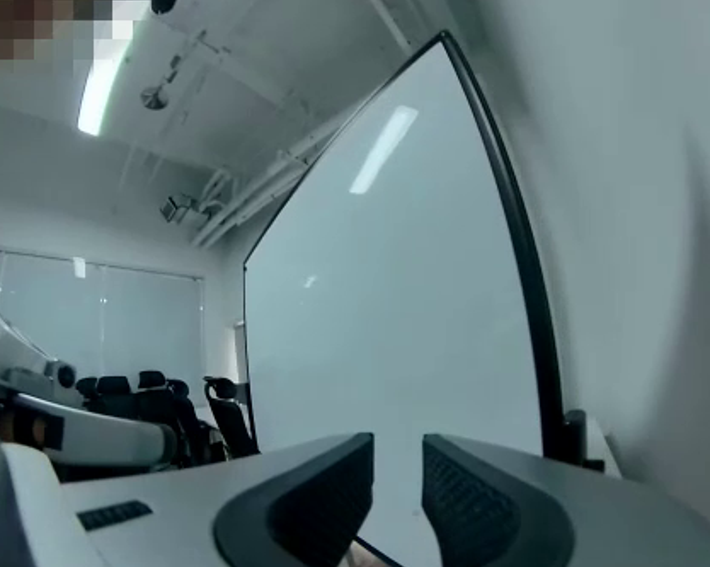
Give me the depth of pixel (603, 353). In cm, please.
82.7 cm
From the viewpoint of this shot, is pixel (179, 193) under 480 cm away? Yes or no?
Yes
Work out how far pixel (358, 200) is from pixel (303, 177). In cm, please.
28.4 cm
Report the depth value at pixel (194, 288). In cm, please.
295.5 cm
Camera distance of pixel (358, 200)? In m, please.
0.465 m
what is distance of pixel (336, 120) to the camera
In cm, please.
166.7 cm
